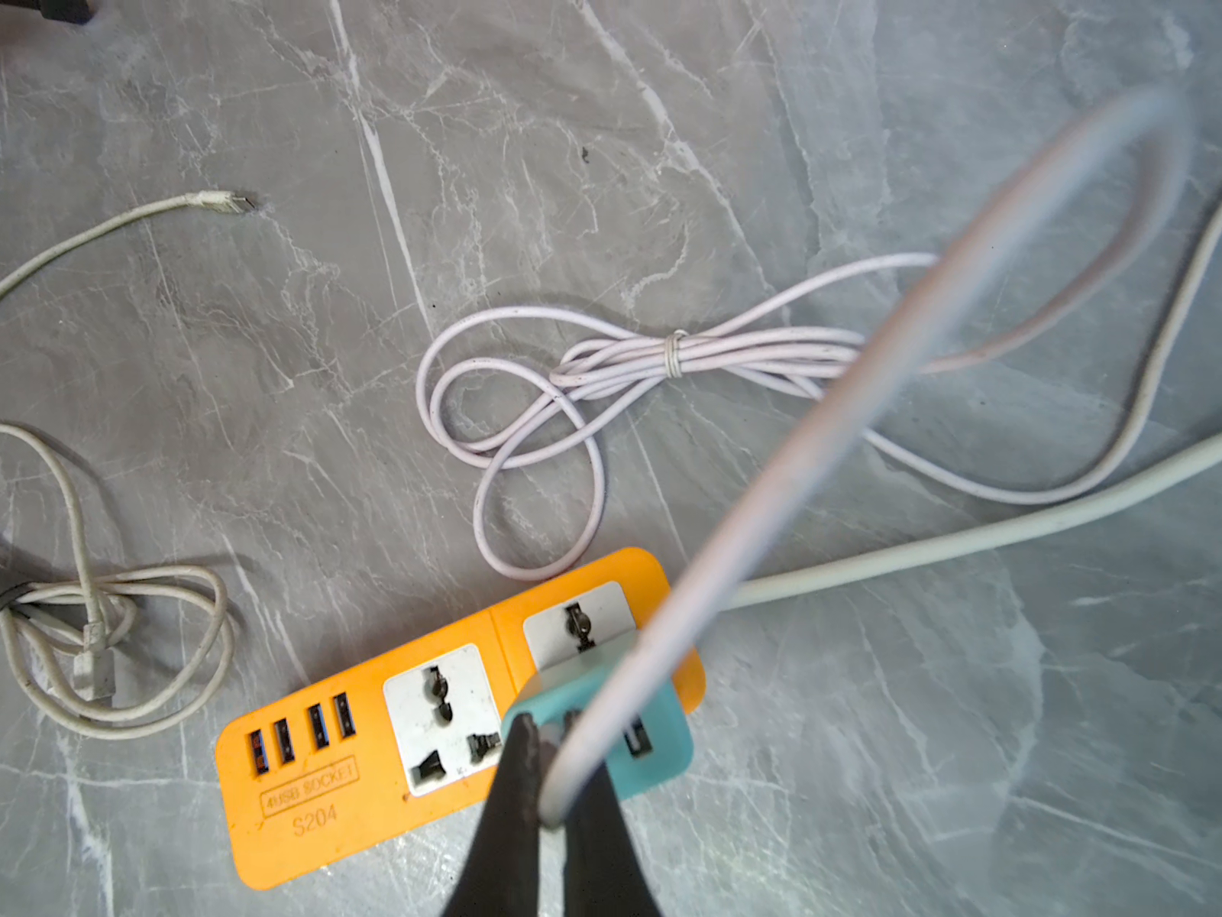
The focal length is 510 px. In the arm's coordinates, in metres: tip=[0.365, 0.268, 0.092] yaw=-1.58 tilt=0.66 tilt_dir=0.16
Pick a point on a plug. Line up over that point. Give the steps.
Plug: at (560, 692)
Where the gripper would land: (567, 705)
Error right in the image ≈ -0.002 m
Error up in the image ≈ 0.002 m
Image right, in the arm's axes = (cos(yaw), sin(yaw)) = (cos(-1.58), sin(-1.58)) = (-0.009, -1.000)
Image up, in the arm's axes = (-sin(yaw), cos(yaw)) = (1.000, -0.009)
Move = error right · image right + error up · image up = -0.002 · (-0.009, -1.000) + 0.002 · (1.000, -0.009) = (0.002, 0.002) m
Target = tip + move = (0.365, 0.268) + (0.002, 0.002) = (0.367, 0.270) m
Length of the move = √(0.002² + 0.002²) = 0.003 m
Lined up before the move (within 0.02 m)? 0.003 < 0.02, so yes
